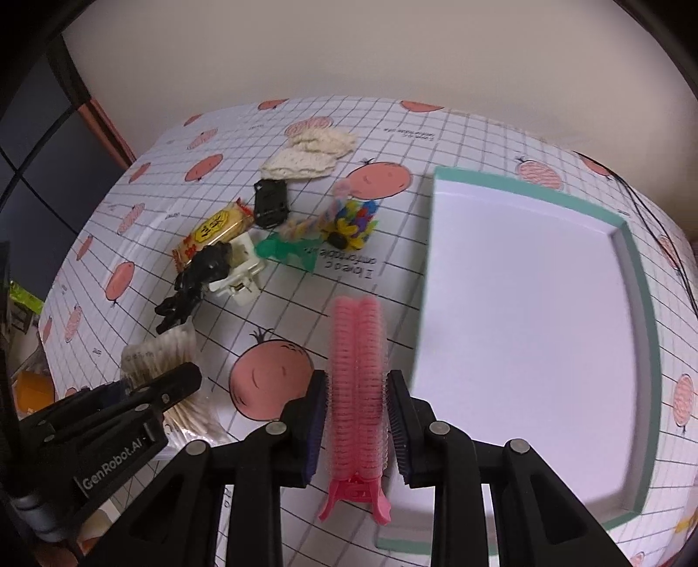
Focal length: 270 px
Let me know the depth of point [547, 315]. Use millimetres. 171
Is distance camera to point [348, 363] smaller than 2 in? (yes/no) No
